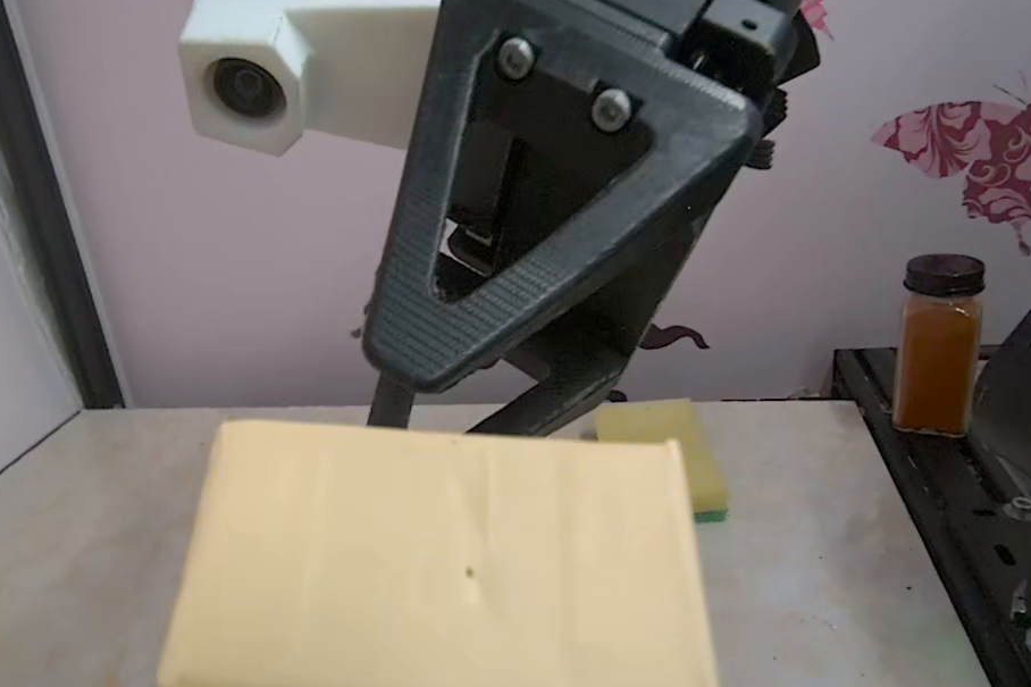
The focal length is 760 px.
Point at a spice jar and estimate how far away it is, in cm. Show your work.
Location: (944, 309)
Edge pixels: (931, 432), (947, 255)
Apparent size = √((947 − 931)² + (432 − 255)²) = 178 px
Actual size ≈ 11.5 cm
Distance from the camera = focal length × actual size / apparent size = 760 × 11.5 / 178 = 49.1 cm
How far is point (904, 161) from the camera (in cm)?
60.9
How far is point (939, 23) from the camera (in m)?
0.569
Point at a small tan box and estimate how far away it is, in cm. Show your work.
Location: (444, 683)
Edge pixels: (170, 629), (714, 660)
Apparent size = √((714 − 170)² + (660 − 629)²) = 545 px
Actual size ≈ 4.8 cm
Distance from the camera = focal length × actual size / apparent size = 760 × 4.8 / 545 = 6.7 cm
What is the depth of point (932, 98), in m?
0.589
